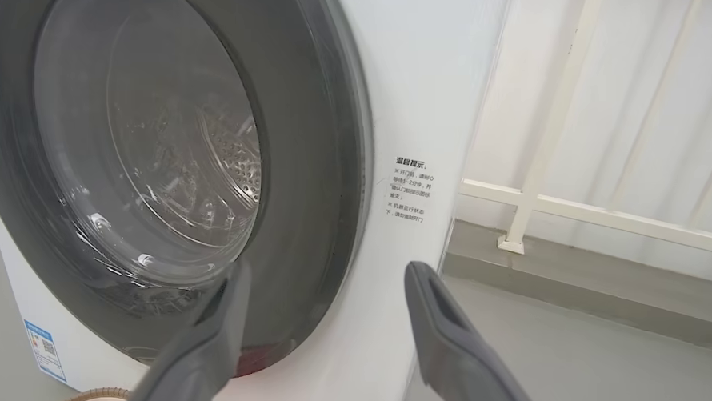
Guess how far the point at (173, 281) is from the lens.
a) 43.3 centimeters
b) 29.1 centimeters
c) 19.6 centimeters
d) 64.4 centimeters
Answer:
a
Relative to the point at (533, 325), how far back does the point at (538, 244) sit?
a) 98.5 centimeters
b) 53.5 centimeters
c) 29.1 centimeters
d) 15.8 centimeters
Answer:
c
depth from camera for the point at (617, 270)
a) 344.1 centimeters
b) 119.8 centimeters
c) 203.0 centimeters
d) 70.7 centimeters
Answer:
b
Find the distance between the point at (404, 344) and the camera.
a) 62.5 centimeters
b) 34.4 centimeters
Answer:
b
From the camera, how far is the point at (602, 266)?
a) 121.5 centimeters
b) 193.5 centimeters
Answer:
a
In this photo, does the point at (618, 85) lie less than 70 centimeters from the point the shot was taken from?
a) Yes
b) No
Answer:
b
